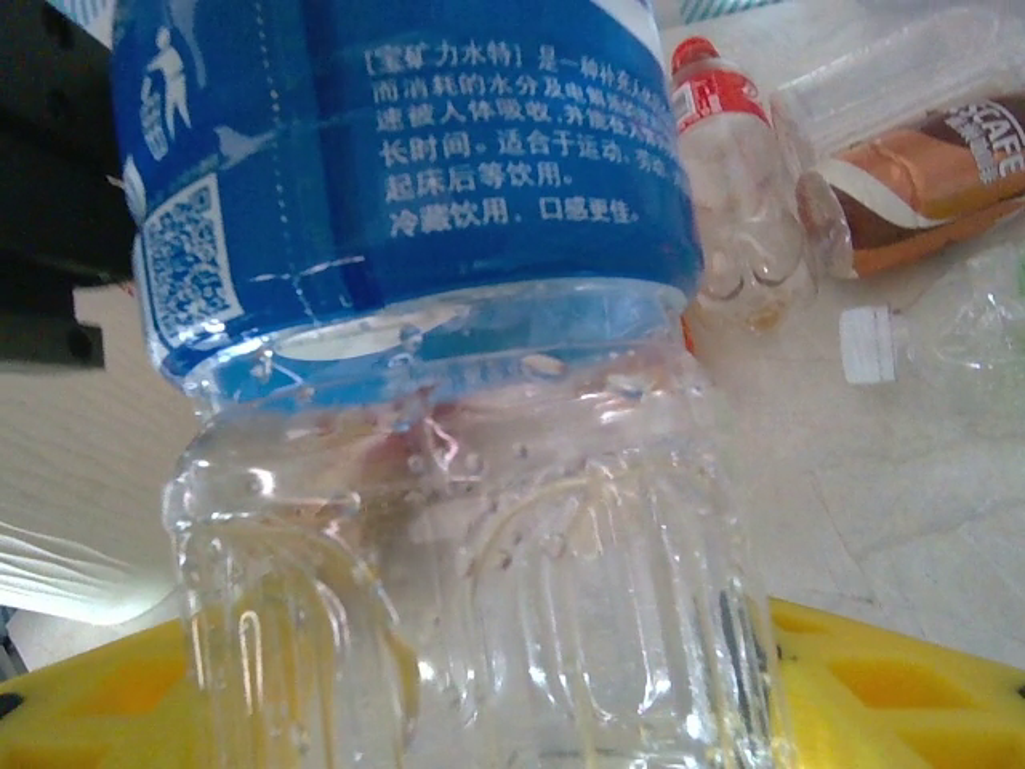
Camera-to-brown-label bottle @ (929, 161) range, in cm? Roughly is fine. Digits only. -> 26
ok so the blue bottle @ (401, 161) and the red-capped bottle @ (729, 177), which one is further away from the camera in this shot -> red-capped bottle
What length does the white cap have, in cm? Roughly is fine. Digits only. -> 3
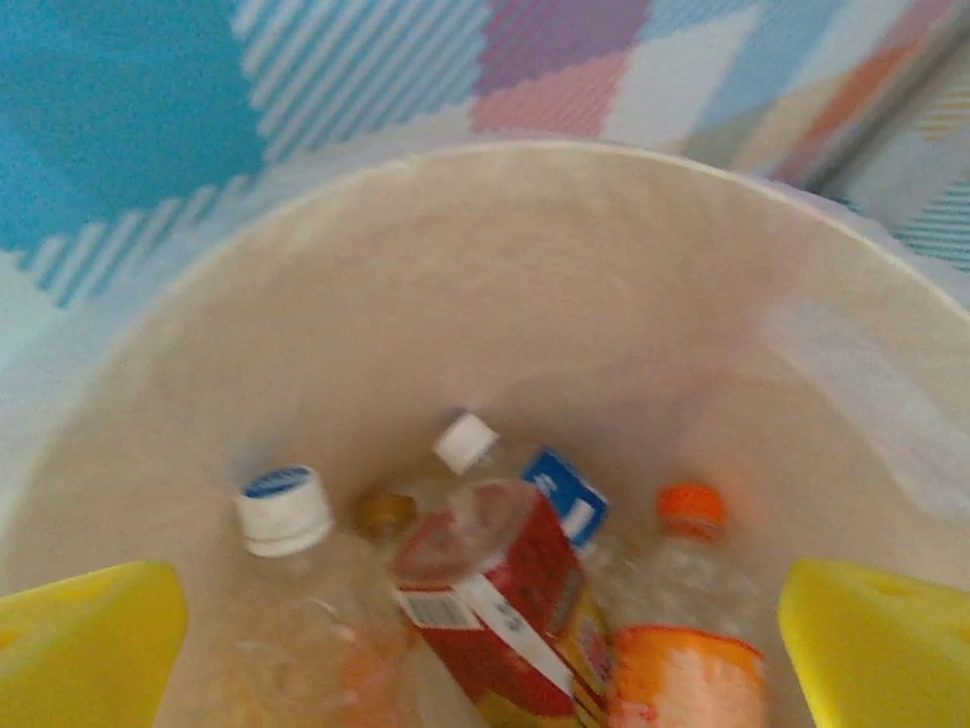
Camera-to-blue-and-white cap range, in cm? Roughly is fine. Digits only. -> 21
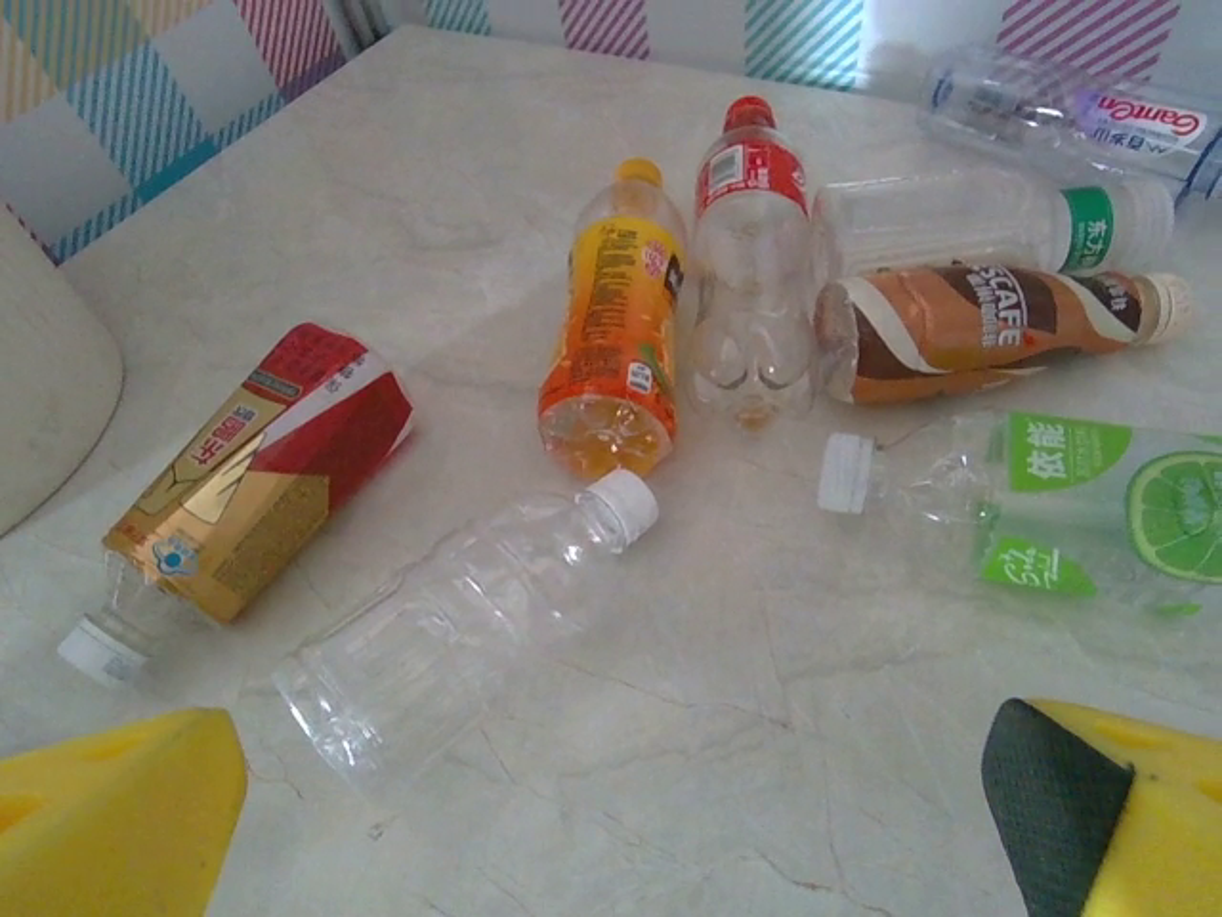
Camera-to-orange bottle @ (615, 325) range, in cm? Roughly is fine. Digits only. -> 34
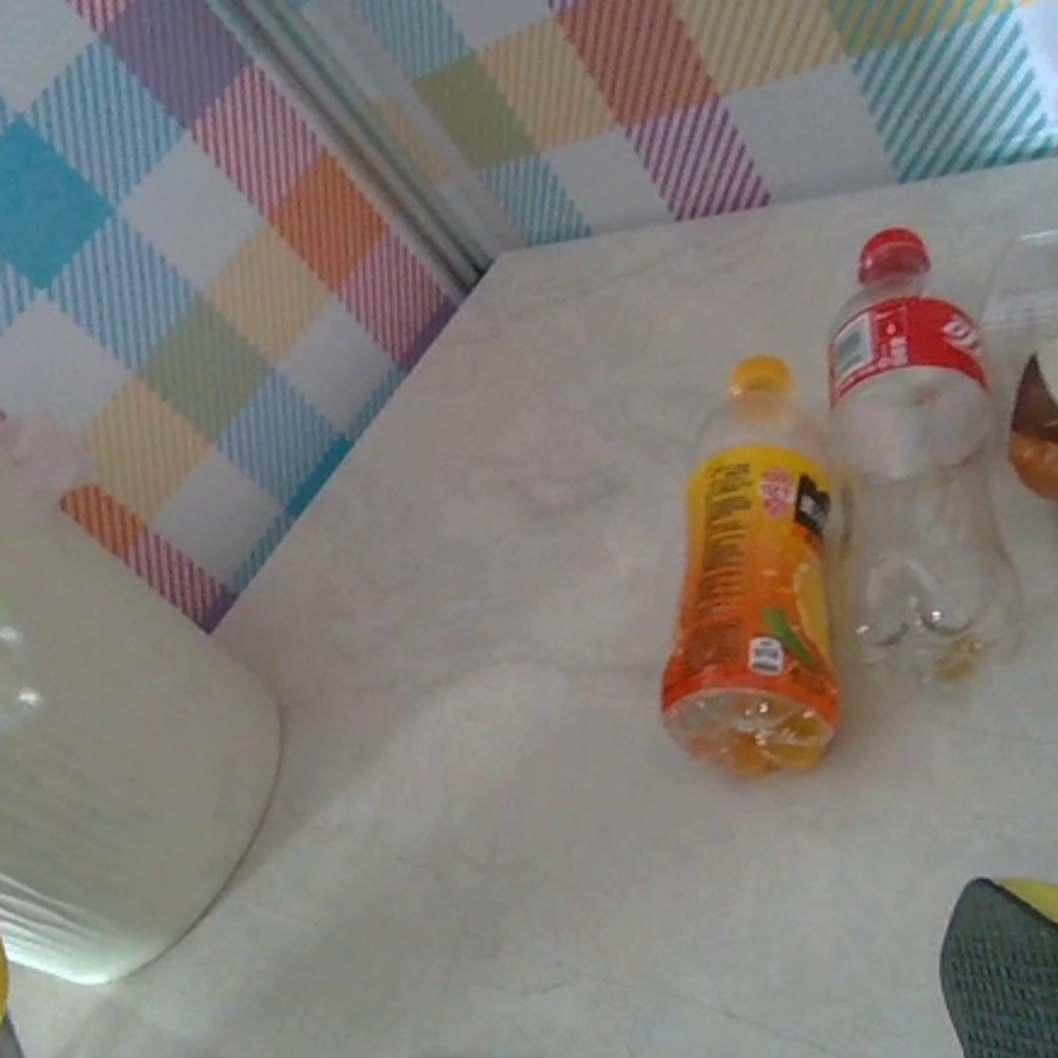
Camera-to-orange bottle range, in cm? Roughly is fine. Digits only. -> 36
